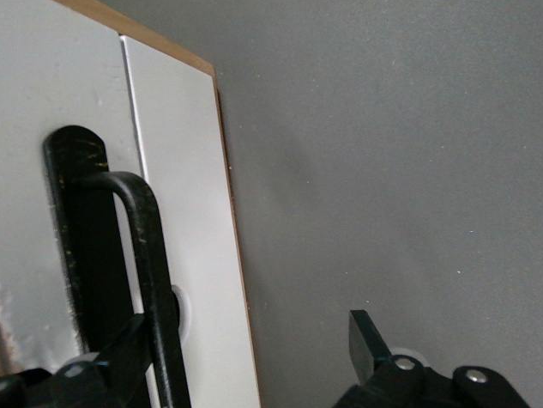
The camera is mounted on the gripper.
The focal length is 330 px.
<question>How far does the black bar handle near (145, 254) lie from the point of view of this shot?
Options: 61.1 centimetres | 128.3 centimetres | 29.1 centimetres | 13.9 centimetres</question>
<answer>13.9 centimetres</answer>
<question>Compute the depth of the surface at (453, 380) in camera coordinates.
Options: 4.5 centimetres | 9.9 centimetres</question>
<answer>9.9 centimetres</answer>
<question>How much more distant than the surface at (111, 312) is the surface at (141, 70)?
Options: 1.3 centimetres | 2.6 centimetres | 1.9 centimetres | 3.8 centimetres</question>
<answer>3.8 centimetres</answer>
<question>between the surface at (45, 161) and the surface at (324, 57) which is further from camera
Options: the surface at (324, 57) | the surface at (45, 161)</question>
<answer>the surface at (324, 57)</answer>
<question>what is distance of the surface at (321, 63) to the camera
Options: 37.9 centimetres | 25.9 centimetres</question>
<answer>25.9 centimetres</answer>
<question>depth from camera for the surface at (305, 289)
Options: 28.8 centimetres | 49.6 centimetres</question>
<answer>28.8 centimetres</answer>
